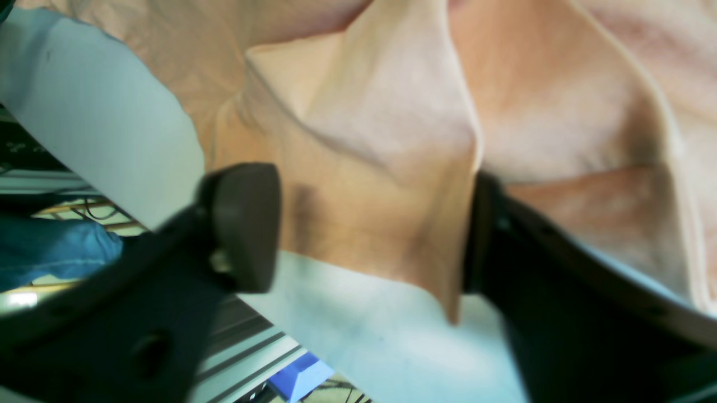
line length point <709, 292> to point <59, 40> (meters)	0.478
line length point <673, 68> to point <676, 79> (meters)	0.003
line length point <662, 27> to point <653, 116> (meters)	0.025
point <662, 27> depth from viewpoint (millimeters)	85
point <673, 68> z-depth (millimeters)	86
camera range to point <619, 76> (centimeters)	9.0
